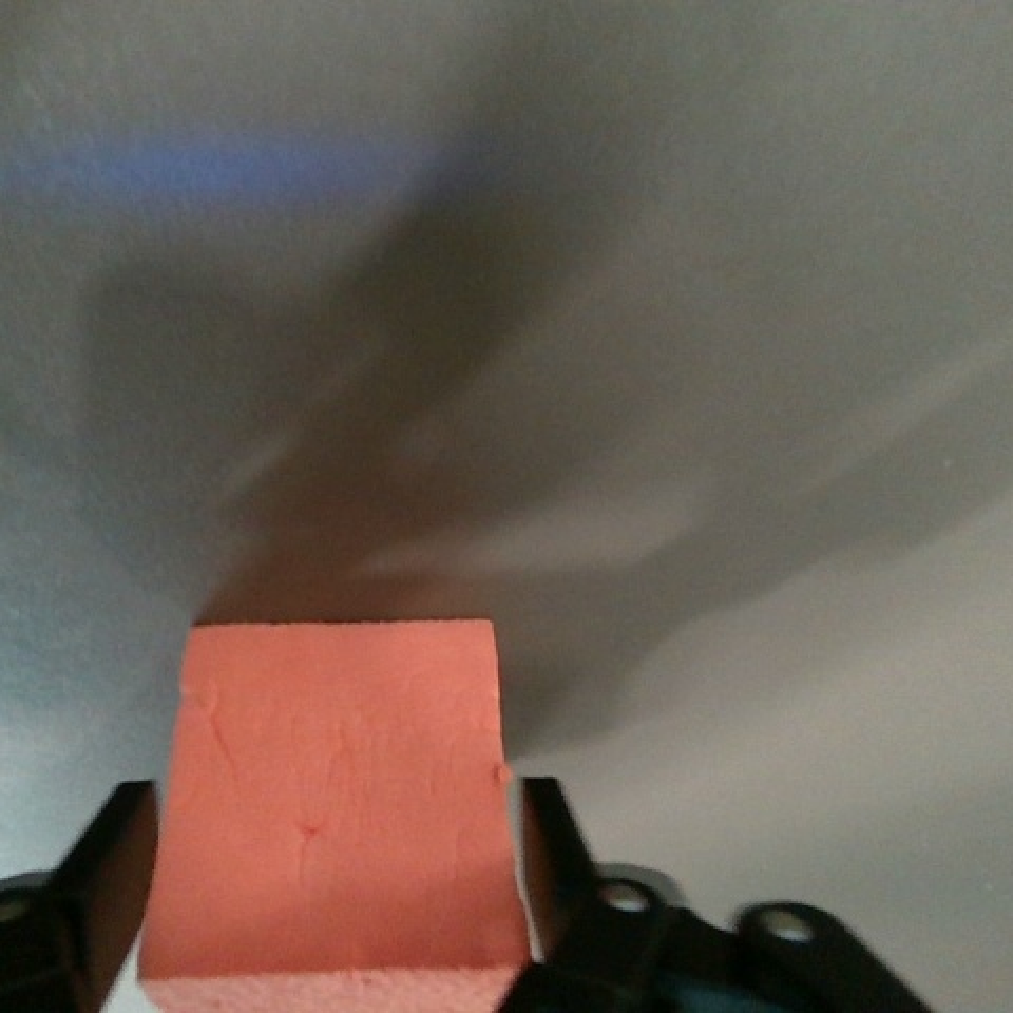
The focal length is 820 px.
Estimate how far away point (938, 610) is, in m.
0.159
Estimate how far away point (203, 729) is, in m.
0.146
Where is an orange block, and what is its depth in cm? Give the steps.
Location: (334, 866)
Edge pixels: (165, 816), (507, 816)
Size in the image = 507 - 165 = 342 px
Physical size ~ 5.7 cm
Depth = focal length * physical size / size in the image = 820 * 5.7 / 342 = 13.7 cm
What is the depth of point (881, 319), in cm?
11.7
